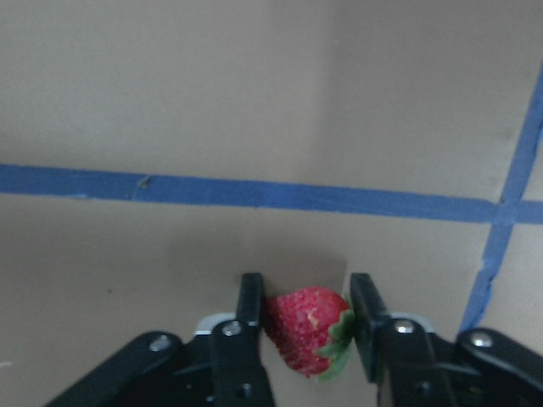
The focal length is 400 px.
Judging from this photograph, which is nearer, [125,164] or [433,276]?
[125,164]

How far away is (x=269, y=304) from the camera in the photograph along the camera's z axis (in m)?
0.147

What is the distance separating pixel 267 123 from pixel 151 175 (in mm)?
42

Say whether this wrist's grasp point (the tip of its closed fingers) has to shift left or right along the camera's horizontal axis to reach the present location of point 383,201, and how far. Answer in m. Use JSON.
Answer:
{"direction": "right", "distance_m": 0.028}

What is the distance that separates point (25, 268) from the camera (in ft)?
0.445

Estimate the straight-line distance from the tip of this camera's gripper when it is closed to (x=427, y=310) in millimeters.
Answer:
52

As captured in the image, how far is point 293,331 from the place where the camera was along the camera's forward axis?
13.6 centimetres

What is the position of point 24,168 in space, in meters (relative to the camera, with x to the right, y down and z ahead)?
(-0.080, -0.011, 0.125)

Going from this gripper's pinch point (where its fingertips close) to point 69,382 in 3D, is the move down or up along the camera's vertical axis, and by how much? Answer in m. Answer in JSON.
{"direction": "down", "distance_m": 0.031}

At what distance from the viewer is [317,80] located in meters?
0.130

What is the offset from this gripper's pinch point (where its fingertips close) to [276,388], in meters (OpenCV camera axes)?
(-0.012, 0.040, 0.008)

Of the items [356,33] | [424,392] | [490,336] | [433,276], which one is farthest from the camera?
[433,276]

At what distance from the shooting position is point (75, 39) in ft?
0.380

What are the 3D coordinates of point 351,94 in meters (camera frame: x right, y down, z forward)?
(0.024, -0.036, 0.133)

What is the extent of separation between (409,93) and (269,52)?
1.96 inches

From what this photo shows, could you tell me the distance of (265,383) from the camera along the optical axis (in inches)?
3.25

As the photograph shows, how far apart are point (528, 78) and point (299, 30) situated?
0.084 m

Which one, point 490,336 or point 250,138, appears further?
point 250,138

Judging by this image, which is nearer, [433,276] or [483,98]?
[483,98]

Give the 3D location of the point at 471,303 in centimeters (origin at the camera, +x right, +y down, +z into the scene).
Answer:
(8.2, 4.3, 16.9)

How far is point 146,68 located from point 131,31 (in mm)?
11

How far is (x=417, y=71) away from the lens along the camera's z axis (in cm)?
13.4

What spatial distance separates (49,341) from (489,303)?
0.177 metres

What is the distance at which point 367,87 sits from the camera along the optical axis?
133mm

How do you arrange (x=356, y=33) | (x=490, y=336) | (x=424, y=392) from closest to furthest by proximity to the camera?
(x=424, y=392) < (x=490, y=336) < (x=356, y=33)

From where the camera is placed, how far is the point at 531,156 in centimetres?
15.1
